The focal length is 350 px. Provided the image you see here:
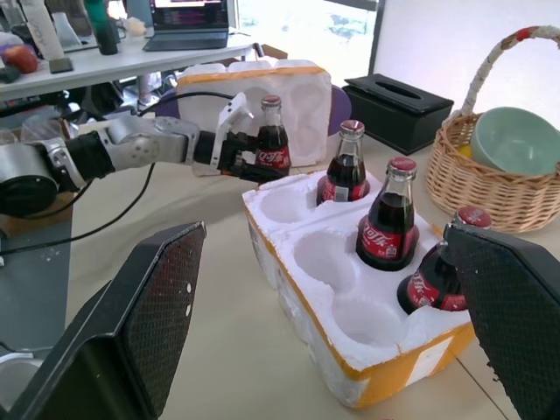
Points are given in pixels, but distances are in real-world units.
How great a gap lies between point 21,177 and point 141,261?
1.271 ft

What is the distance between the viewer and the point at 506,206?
0.479m

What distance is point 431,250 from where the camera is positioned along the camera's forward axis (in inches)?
11.88

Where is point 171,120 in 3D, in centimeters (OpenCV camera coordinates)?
(-14.2, -12.2, 46.6)

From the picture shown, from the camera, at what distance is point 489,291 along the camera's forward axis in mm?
81

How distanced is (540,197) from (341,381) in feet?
1.306

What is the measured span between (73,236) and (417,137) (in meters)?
0.643

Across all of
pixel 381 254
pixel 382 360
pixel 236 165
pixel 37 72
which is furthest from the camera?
pixel 37 72

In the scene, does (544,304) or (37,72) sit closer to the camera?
(544,304)

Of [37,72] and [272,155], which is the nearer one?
[272,155]

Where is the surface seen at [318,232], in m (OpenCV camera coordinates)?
(0.046, 0.024, 0.385)

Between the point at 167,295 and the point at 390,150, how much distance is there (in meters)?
0.712

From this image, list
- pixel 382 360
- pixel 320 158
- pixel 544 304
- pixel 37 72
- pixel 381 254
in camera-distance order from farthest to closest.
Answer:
pixel 37 72, pixel 320 158, pixel 381 254, pixel 382 360, pixel 544 304

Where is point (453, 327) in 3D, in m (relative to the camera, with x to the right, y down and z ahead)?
(0.146, 0.097, 0.282)

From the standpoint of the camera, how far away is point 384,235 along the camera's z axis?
0.349 metres

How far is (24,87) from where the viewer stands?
3.500 ft

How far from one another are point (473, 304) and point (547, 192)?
50.5 cm

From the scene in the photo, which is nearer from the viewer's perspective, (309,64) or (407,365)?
(407,365)

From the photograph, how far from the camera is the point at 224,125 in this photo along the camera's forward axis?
471mm

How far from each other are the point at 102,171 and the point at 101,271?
132 millimetres

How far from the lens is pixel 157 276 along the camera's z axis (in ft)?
0.225

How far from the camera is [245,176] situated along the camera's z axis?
505 mm

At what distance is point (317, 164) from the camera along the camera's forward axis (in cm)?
67.8
